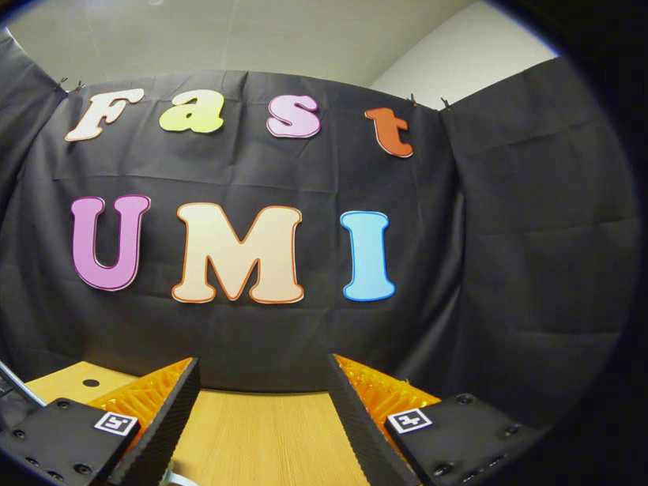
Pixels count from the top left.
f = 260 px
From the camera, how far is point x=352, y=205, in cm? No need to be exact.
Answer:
81
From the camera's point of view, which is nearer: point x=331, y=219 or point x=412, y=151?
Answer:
point x=331, y=219
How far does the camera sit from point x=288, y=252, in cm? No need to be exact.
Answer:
70
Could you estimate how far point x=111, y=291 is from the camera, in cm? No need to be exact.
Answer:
50
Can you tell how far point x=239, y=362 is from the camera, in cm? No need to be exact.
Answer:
61
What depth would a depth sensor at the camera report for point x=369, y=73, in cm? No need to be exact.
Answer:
190
